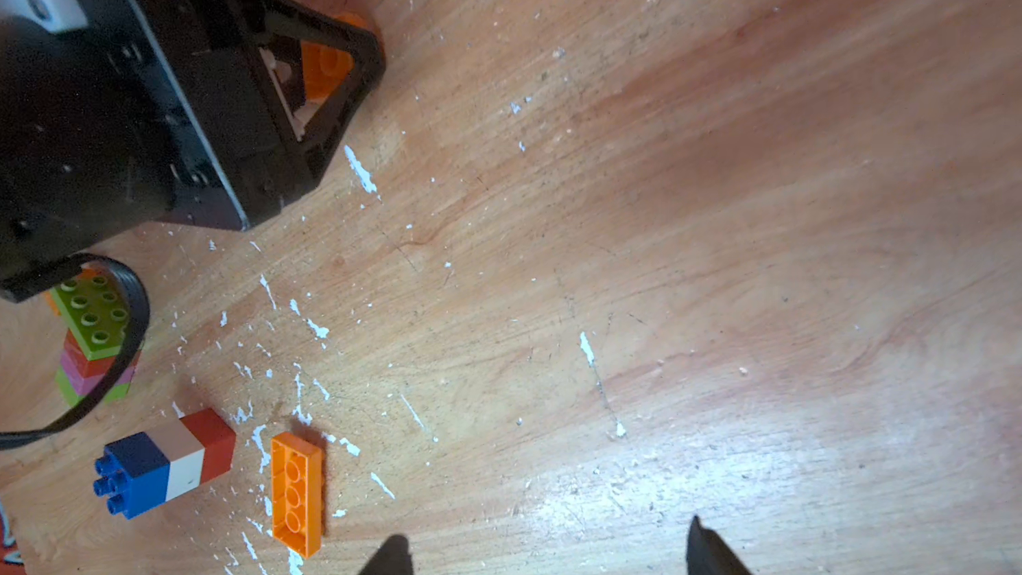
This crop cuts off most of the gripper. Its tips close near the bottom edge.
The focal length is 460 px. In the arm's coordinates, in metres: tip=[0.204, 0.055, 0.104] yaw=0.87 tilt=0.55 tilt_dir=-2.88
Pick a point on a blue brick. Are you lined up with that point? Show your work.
Blue brick: pixel (132, 468)
Where the gripper would land: (661, 398)
Error right in the picture ≈ -0.290 m
Error up in the picture ≈ -0.073 m
Picture right, in the arm's axes = (cos(yaw), sin(yaw)) = (cos(0.87), sin(0.87)) = (0.645, 0.764)
Picture up, in the arm's axes = (-sin(yaw), cos(yaw)) = (-0.764, 0.645)
Move = error right × picture right + error up × picture up = -0.290 × (0.645, 0.764) + (-0.073) × (-0.764, 0.645) = (-0.131, -0.269) m
Goal = tip + move = (0.204, 0.055) + (-0.131, -0.269) = (0.073, -0.214) m
Distance to move = √((-0.131)² + (-0.269)²) = 0.299 m
Lined up (within 0.02 m)? 0.299 ≥ 0.02, so no
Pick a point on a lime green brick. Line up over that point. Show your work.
Lime green brick: pixel (86, 297)
Where the gripper would land: (661, 398)
Error right in the picture ≈ -0.420 m
Error up in the picture ≈ 0.006 m
Picture right, in the arm's axes = (cos(yaw), sin(yaw)) = (cos(0.87), sin(0.87)) = (0.645, 0.764)
Picture up, in the arm's axes = (-sin(yaw), cos(yaw)) = (-0.764, 0.645)
Move = error right × picture right + error up × picture up = -0.420 × (0.645, 0.764) + 0.006 × (-0.764, 0.645) = (-0.275, -0.317) m
Goal = tip + move = (0.204, 0.055) + (-0.275, -0.317) = (-0.071, -0.262) m
Distance to move = √((-0.275)² + (-0.317)²) = 0.420 m
Lined up to begin with (within 0.02 m)? 0.420 ≥ 0.02, so no
